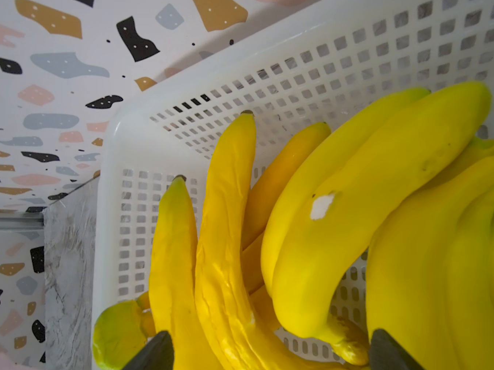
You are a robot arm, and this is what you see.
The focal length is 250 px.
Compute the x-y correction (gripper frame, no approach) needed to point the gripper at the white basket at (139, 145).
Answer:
13.0 centimeters left, 2.9 centimeters up
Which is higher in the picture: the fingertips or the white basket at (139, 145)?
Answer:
the white basket at (139, 145)
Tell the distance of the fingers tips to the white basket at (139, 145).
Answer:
about 21.6 centimeters
